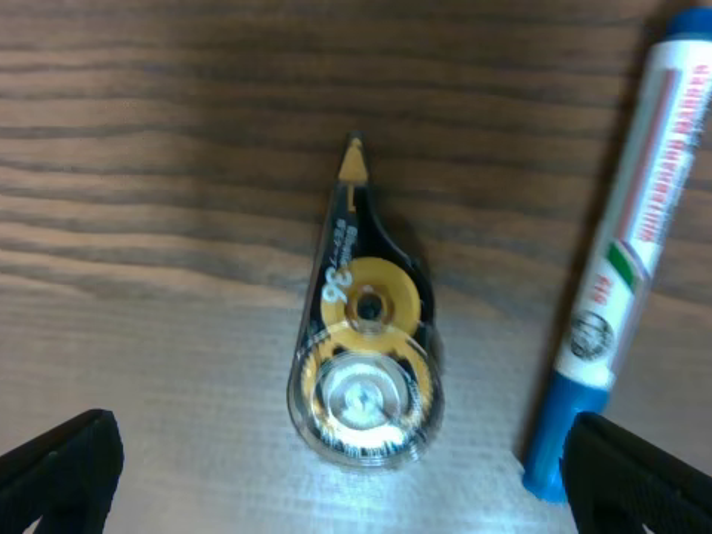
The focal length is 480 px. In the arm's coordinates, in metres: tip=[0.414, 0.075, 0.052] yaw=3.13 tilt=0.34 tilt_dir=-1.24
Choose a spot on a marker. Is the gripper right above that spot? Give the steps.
Marker: at (687, 61)
Where the gripper would land: (353, 359)
Offset right in the picture ≈ 0.083 m
Offset up in the picture ≈ 0.082 m
Picture right, in the arm's axes = (cos(yaw), sin(yaw)) = (cos(3.13), sin(3.13)) = (-1.000, 0.012)
Picture up, in the arm's axes = (-sin(yaw), cos(yaw)) = (-0.012, -1.000)
Move = offset right × picture right + offset up × picture up = 0.083 × (-1.000, 0.012) + 0.082 × (-0.012, -1.000) = (-0.084, -0.081) m
Goal = tip + move = (0.414, 0.075) + (-0.084, -0.081) = (0.330, -0.006) m
Length of the move = √((-0.084)² + (-0.081)²) = 0.117 m
Lined up (within 0.02 m)? 0.117 ≥ 0.02, so no
